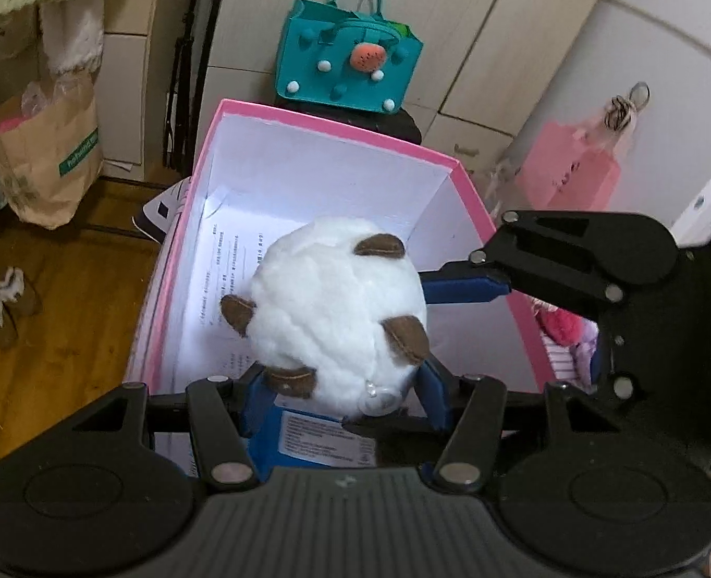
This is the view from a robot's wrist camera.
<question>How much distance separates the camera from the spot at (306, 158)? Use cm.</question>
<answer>About 30.3 centimeters from the camera.</answer>
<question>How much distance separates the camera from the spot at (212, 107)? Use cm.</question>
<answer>About 91.9 centimeters from the camera.</answer>
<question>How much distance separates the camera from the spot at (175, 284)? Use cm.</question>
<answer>About 16.5 centimeters from the camera.</answer>
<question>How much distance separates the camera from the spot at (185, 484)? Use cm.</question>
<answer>About 5.5 centimeters from the camera.</answer>
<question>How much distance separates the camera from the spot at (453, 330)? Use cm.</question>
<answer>About 30.0 centimeters from the camera.</answer>
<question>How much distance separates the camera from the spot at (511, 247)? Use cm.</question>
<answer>About 16.2 centimeters from the camera.</answer>
